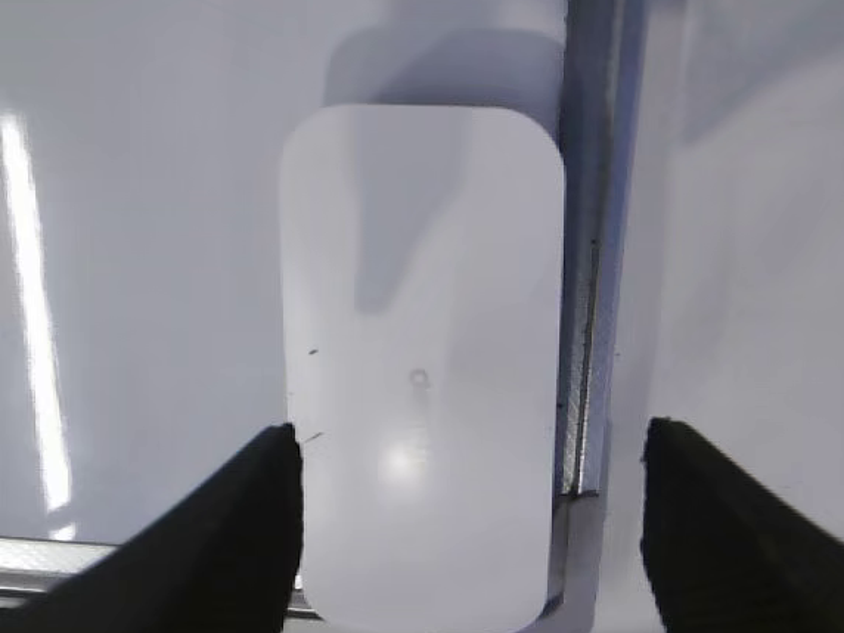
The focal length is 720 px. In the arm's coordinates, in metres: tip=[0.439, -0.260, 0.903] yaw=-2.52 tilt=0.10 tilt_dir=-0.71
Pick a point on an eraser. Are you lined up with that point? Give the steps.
Eraser: at (425, 368)
Where the gripper would land: (469, 367)
Gap right in the picture ≈ -0.010 m
Gap up in the picture ≈ 0.000 m
Picture right, in the arm's axes = (cos(yaw), sin(yaw)) = (cos(-2.52), sin(-2.52)) = (-0.813, -0.582)
Picture up, in the arm's axes = (-sin(yaw), cos(yaw)) = (0.582, -0.813)
Move = gap right * picture right + gap up * picture up = -0.010 * (-0.813, -0.582) + 0.000 * (0.582, -0.813) = (0.008, 0.006) m
Goal = tip + move = (0.439, -0.260) + (0.008, 0.006) = (0.447, -0.254) m
Length of the move = sqrt(0.008^2 + 0.006^2) = 0.010 m
Lined up (within 0.02 m)? 0.010 < 0.02, so yes
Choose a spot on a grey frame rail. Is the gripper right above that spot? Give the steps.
Grey frame rail: at (589, 285)
Where the gripper would land: (469, 367)
Gap right in the picture ≈ 0.031 m
Gap up in the picture ≈ 0.011 m
Picture right, in the arm's axes = (cos(yaw), sin(yaw)) = (cos(-2.52), sin(-2.52)) = (-0.813, -0.582)
Picture up, in the arm's axes = (-sin(yaw), cos(yaw)) = (0.582, -0.813)
Move = gap right * picture right + gap up * picture up = 0.031 * (-0.813, -0.582) + 0.011 * (0.582, -0.813) = (-0.019, -0.027) m
Goal = tip + move = (0.439, -0.260) + (-0.019, -0.027) = (0.420, -0.287) m
Length of the move = sqrt((-0.019)^2 + (-0.027)^2) = 0.033 m
Lined up (within 0.02 m)? 0.033 >= 0.02, so no
